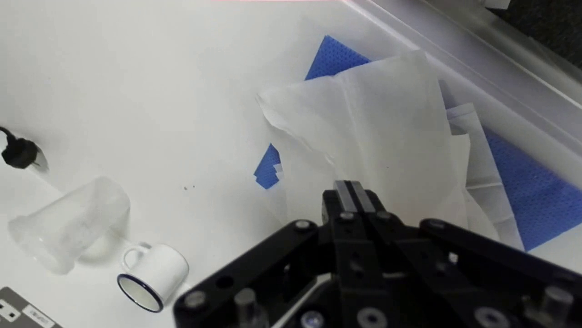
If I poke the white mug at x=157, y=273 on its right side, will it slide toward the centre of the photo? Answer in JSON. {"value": "no"}
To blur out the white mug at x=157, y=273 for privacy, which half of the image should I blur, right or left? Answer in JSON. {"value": "left"}
